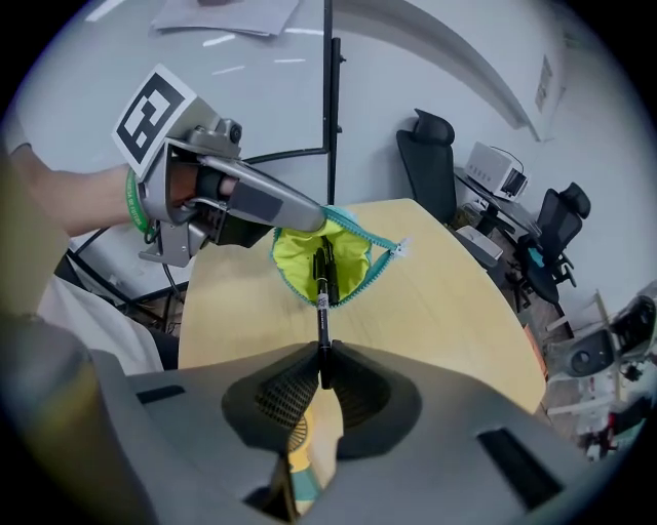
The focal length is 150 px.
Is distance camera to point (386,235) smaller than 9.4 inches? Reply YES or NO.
NO
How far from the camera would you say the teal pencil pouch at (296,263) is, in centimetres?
Around 15.0 centimetres.
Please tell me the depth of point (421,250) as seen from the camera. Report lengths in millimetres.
It's roughly 298 millimetres from the lens.
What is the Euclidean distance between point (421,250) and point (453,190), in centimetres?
The distance is about 87.7 centimetres.
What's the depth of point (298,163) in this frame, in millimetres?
648 millimetres, roughly.
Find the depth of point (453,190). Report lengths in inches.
30.1 inches, roughly.
